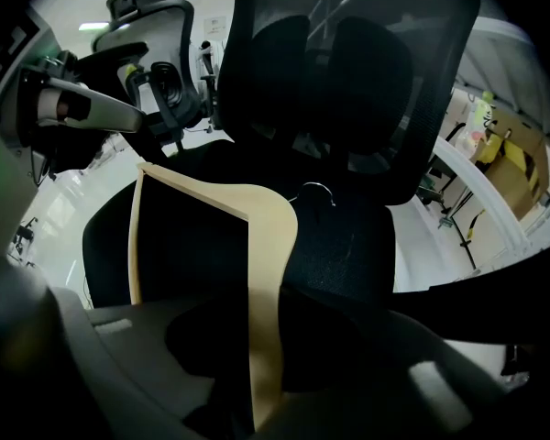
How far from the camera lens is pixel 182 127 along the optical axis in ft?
1.82

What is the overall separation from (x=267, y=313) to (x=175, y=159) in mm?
352

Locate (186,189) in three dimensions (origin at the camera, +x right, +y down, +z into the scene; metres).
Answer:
(-0.101, -0.035, 0.139)

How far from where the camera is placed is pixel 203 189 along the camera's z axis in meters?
0.14

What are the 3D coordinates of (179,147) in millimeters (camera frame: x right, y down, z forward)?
(-695, -536, 812)

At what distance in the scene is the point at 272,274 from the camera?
10.3cm

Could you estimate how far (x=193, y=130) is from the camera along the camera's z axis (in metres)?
0.79

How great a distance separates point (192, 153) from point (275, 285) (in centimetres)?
33.4

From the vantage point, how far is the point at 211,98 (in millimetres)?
637

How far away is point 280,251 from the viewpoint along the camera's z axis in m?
0.11

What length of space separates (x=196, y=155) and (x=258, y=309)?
33.1 centimetres

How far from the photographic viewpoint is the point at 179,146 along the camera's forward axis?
0.80 m

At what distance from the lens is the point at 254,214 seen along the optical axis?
0.12 meters

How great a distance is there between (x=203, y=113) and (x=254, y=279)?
91.1cm

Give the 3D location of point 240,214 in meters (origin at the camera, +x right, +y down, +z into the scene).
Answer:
(-0.032, -0.005, 0.127)

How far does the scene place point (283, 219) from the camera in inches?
4.94

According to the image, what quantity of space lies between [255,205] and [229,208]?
2.5 centimetres

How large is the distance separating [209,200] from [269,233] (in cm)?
7.4
